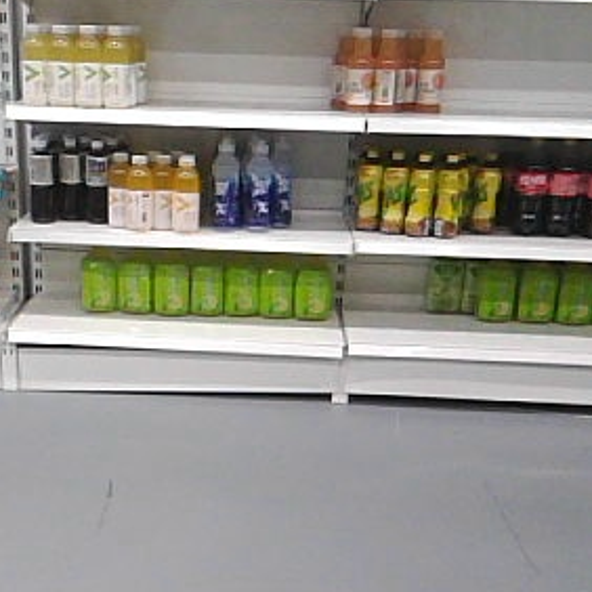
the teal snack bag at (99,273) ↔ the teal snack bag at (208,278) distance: 30 cm
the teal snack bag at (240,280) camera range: 288 cm
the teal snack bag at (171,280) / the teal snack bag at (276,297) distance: 30 cm
